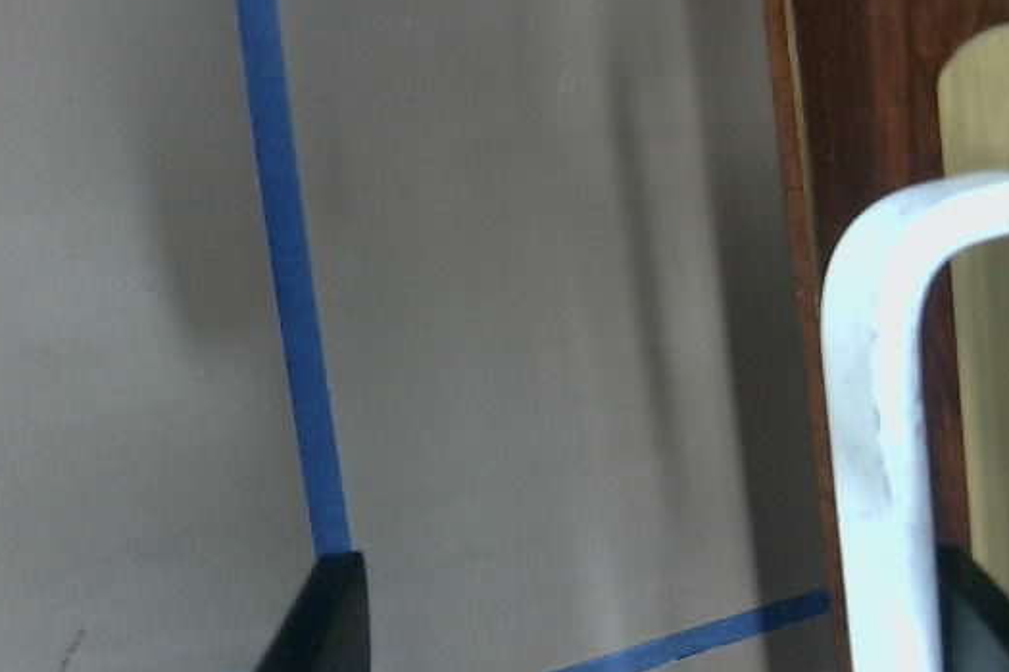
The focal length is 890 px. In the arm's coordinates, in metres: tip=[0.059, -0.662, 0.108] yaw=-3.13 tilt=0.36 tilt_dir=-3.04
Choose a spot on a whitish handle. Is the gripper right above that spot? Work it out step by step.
Whitish handle: at (888, 256)
Where the gripper would land: (473, 416)
Offset right in the image ~ 0.032 m
Offset up in the image ~ 0.057 m
Image right, in the arm's axes = (cos(yaw), sin(yaw)) = (cos(-3.13), sin(-3.13)) = (-1.000, -0.012)
Image up, in the arm's axes = (-sin(yaw), cos(yaw)) = (0.012, -1.000)
Move = offset right * image right + offset up * image up = 0.032 * (-1.000, -0.012) + 0.057 * (0.012, -1.000) = (-0.031, -0.057) m
New position = tip + move = (0.059, -0.662) + (-0.031, -0.057) = (0.028, -0.719) m
Length of the move = sqrt((-0.031)**2 + (-0.057)**2) = 0.065 m
Lined up (within 0.02 m)? 0.065 >= 0.02, so no
